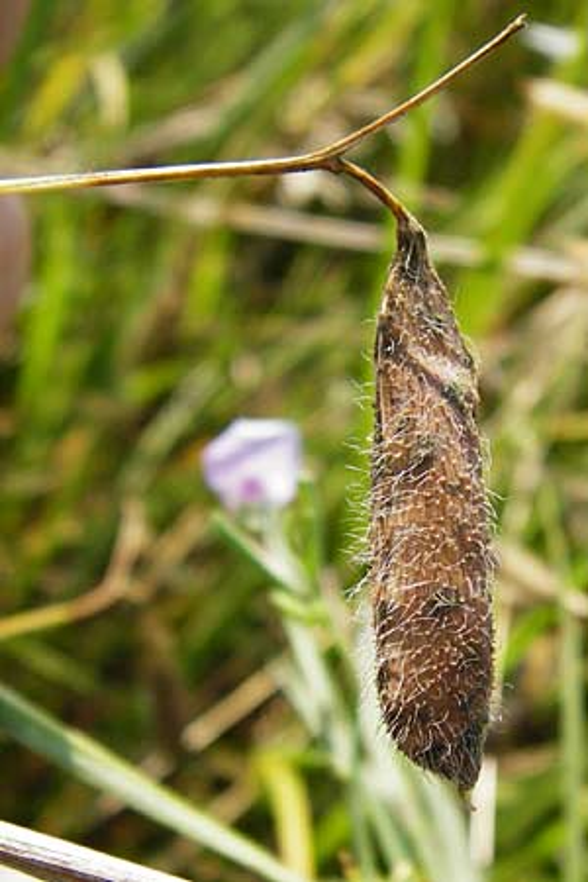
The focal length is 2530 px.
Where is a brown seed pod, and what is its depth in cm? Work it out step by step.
Pixel: (430, 526)
Edges: (414, 220), (445, 777)
Apparent size = sqrt((445 - 414)**2 + (777 - 220)**2) = 558 px
Real size ~ 3.3 cm
Depth = focal length * real size / apparent size = 2530 * 3.3 / 558 = 15.0 cm
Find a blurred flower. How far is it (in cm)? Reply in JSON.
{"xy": [253, 463], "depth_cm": 22.2}
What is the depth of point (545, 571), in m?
0.284
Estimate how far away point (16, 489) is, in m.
0.281
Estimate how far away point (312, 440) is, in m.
0.300
